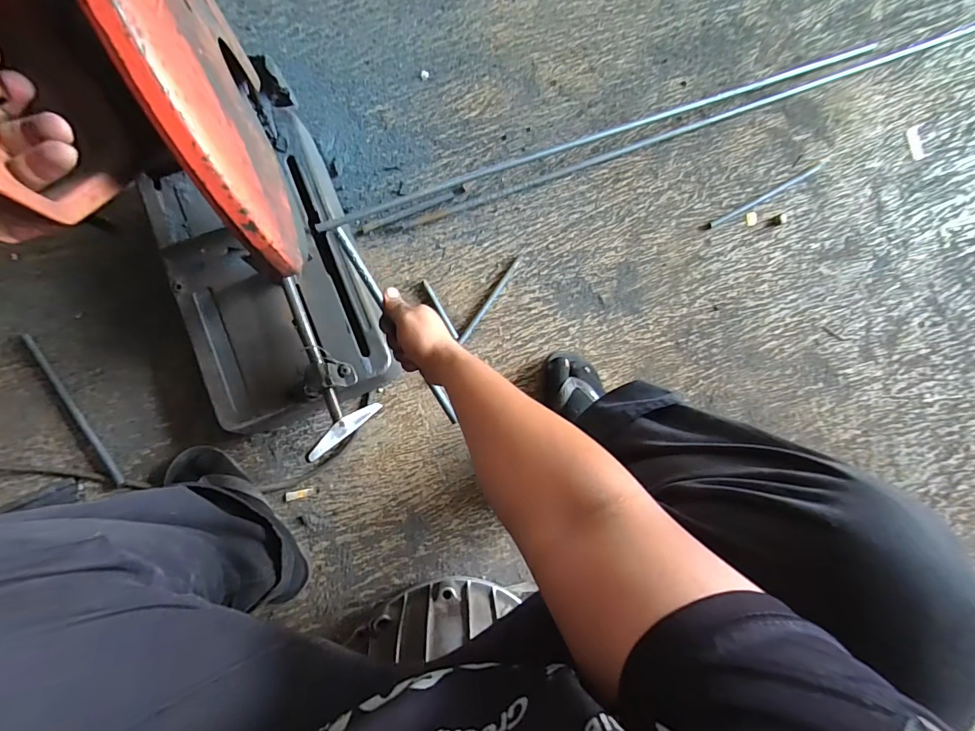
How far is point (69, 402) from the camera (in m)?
0.61
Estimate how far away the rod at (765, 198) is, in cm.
76.6
